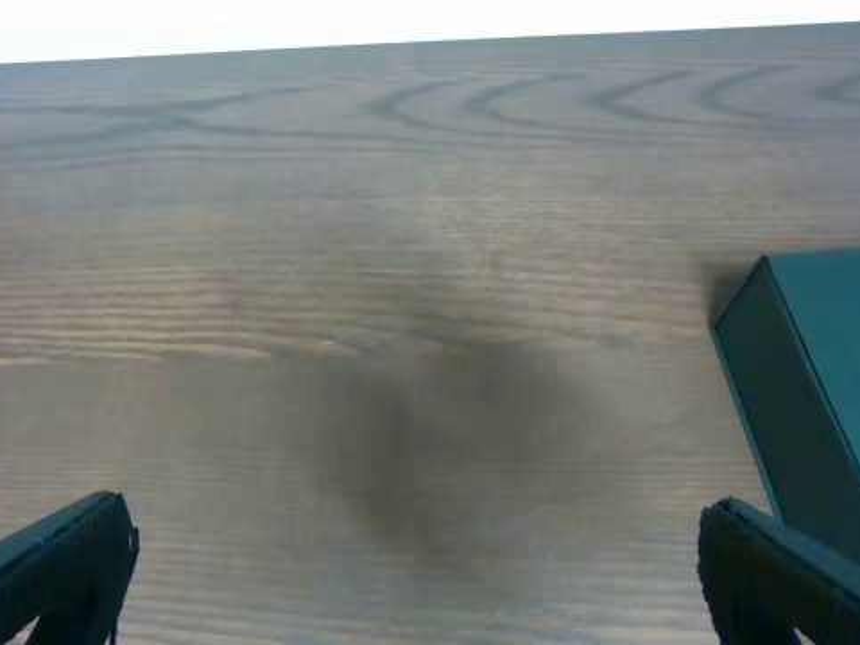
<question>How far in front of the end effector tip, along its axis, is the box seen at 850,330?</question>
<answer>Looks like 7.5 inches.</answer>
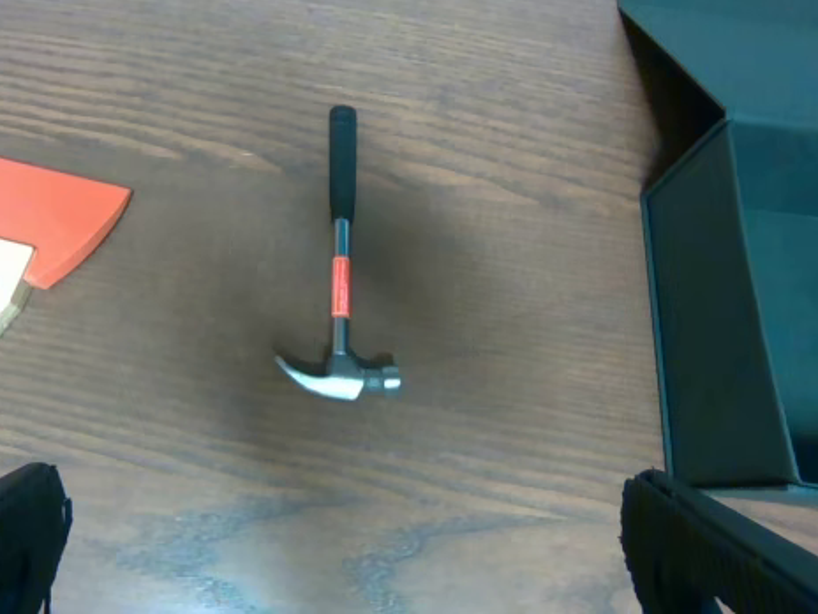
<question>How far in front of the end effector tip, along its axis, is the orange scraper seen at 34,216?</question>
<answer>Looks like 9.2 inches.</answer>
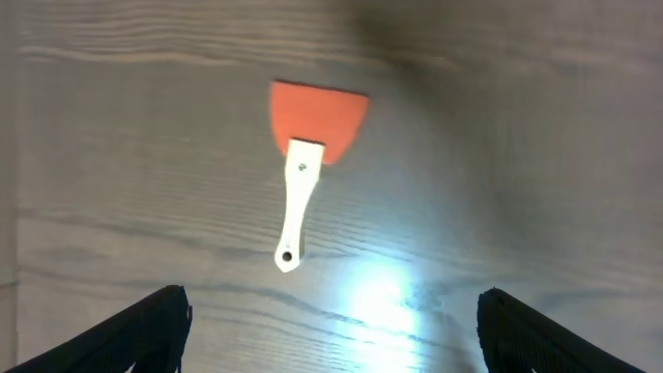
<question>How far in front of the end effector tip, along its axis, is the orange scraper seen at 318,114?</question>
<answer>Looks like 9.8 inches.</answer>
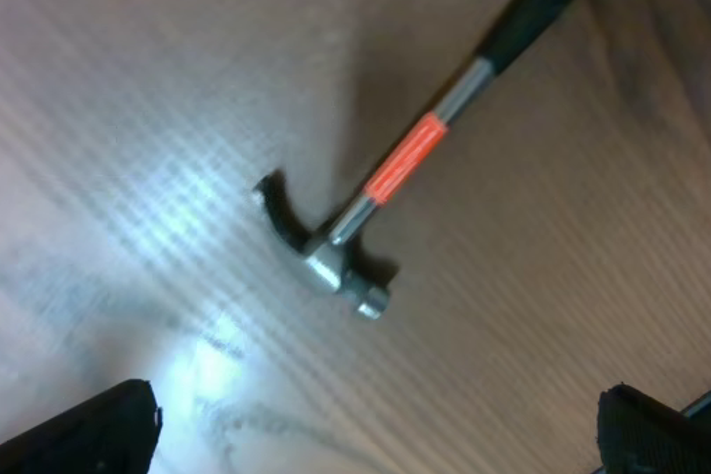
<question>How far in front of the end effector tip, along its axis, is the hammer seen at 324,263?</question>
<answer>Looks like 3.0 inches.</answer>
